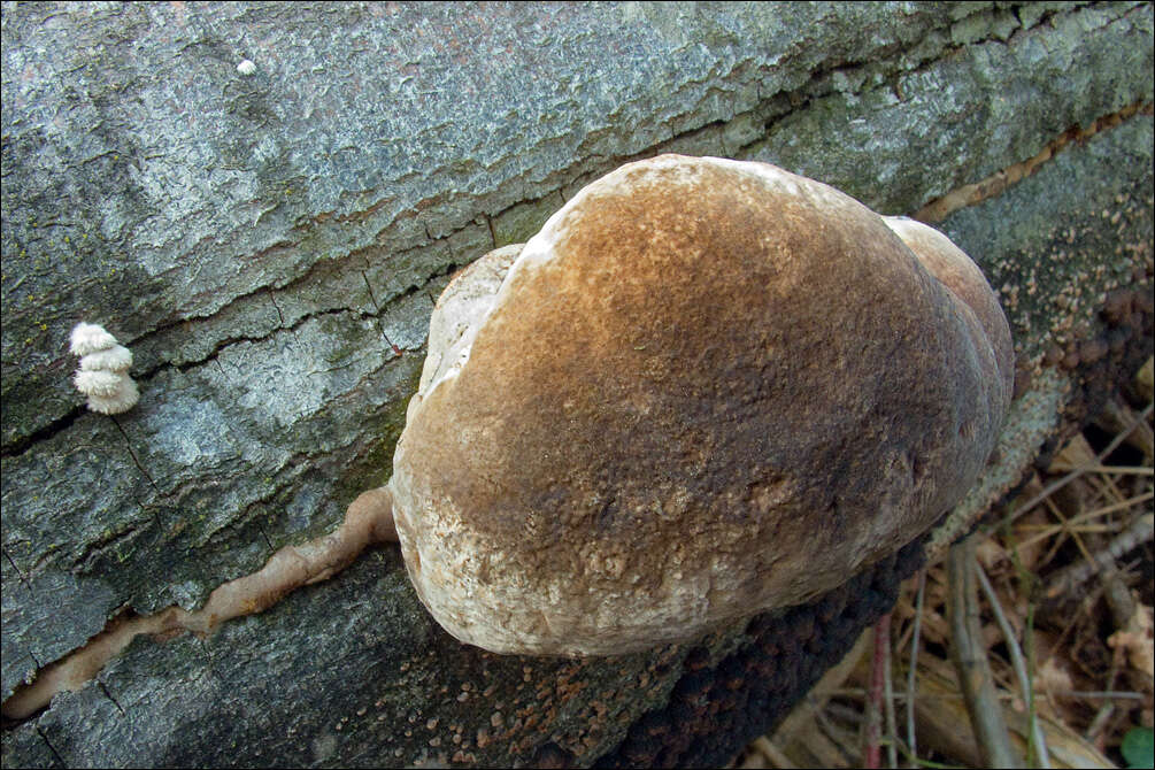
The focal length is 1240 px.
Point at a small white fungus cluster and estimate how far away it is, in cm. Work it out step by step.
Pixel: (102, 369)
Edges: (83, 323), (121, 412)
Size in pixels = sqrt((121 - 83)^2 + (412 - 323)^2) = 97 px
True size ≈ 2.5 cm
Depth = focal length * true size / size in pixels = 1240 * 2.5 / 97 = 32.0 cm
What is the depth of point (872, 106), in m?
0.425
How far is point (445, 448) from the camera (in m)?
0.296
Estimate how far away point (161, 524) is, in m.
0.333
